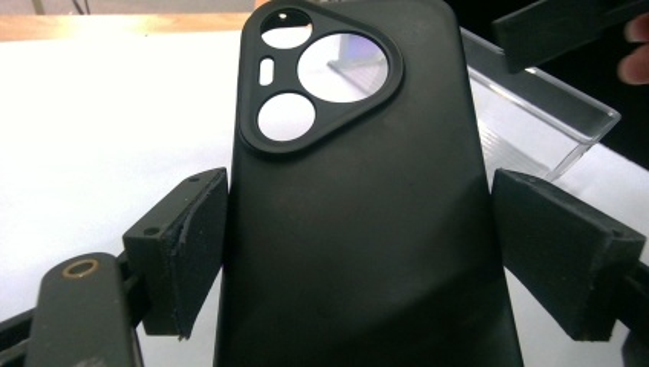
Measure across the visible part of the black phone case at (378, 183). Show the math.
True size ~ 6.9 cm
Endpoints: (231, 183), (485, 183)
Size in pixels = 485 - 231 = 254 px
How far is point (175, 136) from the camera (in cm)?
23.5
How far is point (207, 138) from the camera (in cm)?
24.2
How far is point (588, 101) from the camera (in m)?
0.282
